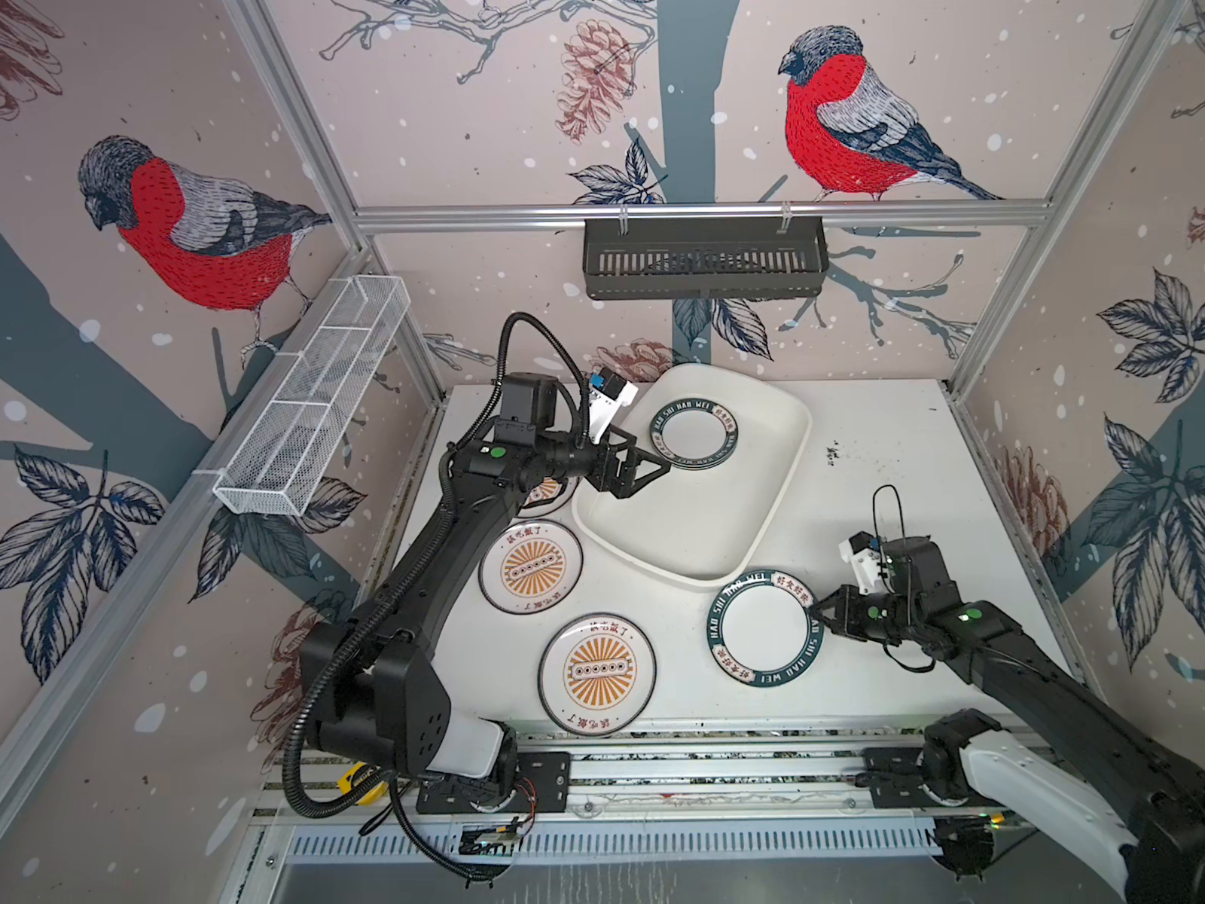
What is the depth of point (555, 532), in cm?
99.5
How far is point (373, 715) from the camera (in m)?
0.42
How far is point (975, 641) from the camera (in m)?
0.58
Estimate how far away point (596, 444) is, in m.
0.70
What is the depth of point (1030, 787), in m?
0.55
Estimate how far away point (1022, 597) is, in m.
0.93
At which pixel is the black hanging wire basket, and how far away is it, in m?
(655, 263), 1.070 m
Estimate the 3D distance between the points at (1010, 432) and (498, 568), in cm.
102.9
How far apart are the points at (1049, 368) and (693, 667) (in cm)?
80.1
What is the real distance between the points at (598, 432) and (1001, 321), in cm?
89.6
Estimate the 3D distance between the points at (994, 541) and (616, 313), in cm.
84.7
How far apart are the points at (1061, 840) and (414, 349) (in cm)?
124.8
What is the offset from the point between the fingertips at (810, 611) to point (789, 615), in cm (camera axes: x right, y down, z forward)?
-3.0, 0.8, 0.8
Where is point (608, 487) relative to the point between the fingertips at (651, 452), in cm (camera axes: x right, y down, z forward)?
-5.3, 4.2, -8.0
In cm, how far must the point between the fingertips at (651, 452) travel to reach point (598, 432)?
10.8
